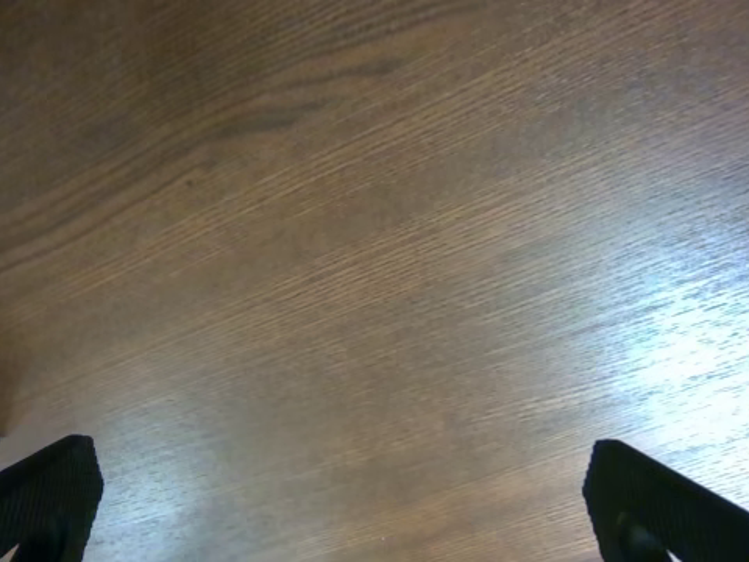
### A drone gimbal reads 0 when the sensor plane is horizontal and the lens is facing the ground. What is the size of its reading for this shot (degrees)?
~20 deg

